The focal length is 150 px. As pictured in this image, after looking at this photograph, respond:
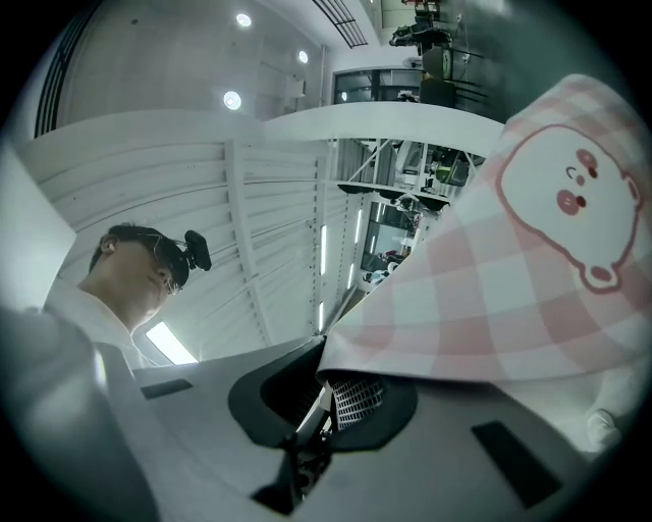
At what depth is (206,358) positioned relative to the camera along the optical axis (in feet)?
5.32
